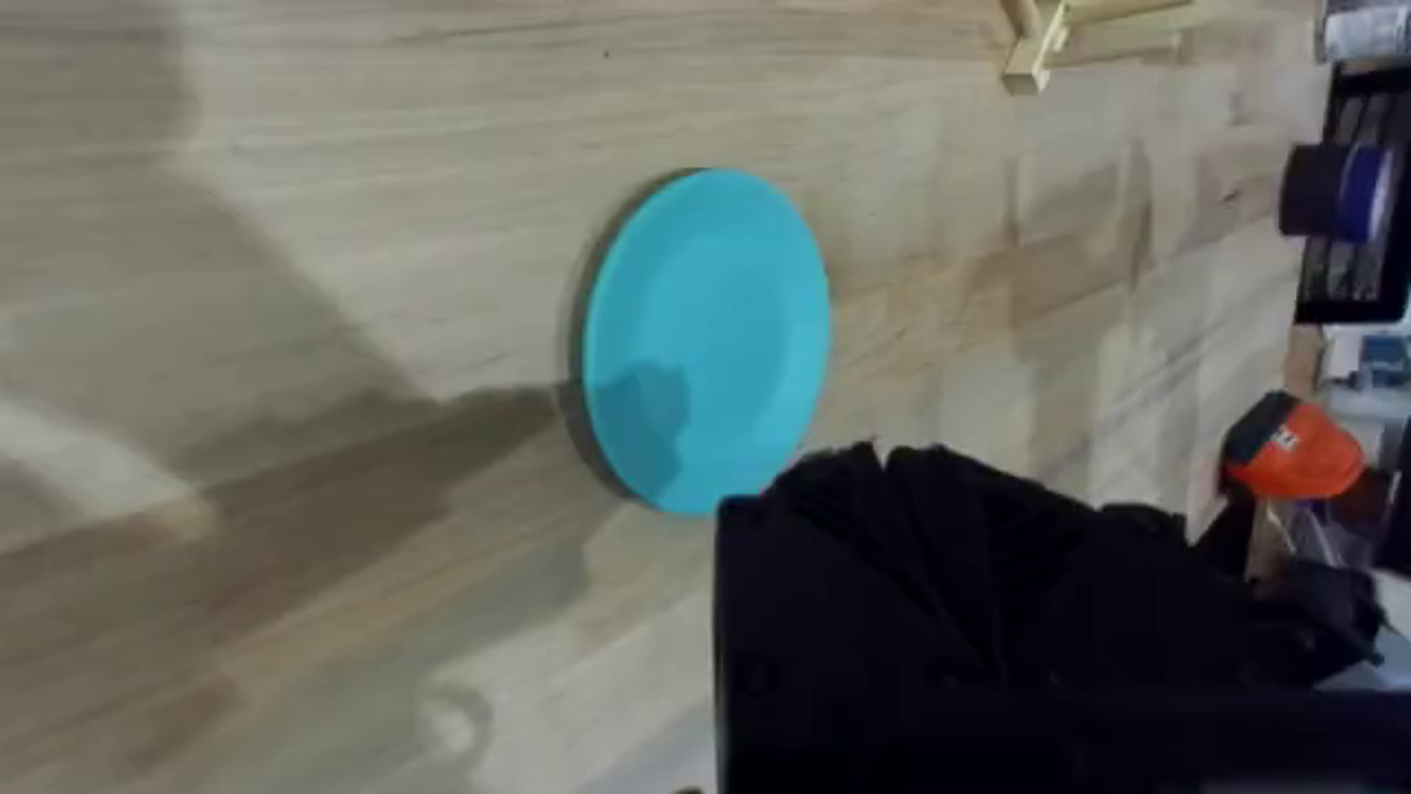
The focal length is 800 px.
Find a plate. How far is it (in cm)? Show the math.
Pixel: (708, 298)
Edges: (705, 170), (705, 512)
Size in the image = 512 - 170 = 342 px
Physical size ≈ 11.4 cm
Distance = focal length × physical size / size in the image = 800 × 11.4 / 342 = 26.7 cm
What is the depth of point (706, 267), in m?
0.263
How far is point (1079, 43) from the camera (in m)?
0.438
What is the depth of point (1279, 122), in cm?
76.8
